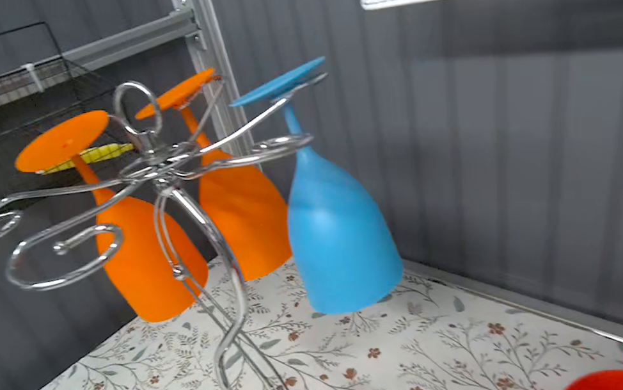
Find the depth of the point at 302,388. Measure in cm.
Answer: 50.0
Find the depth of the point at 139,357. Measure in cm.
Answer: 61.5
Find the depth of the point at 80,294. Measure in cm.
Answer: 67.6
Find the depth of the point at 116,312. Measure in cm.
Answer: 72.3
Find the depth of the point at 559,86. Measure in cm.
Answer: 44.4
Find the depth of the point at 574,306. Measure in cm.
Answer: 53.2
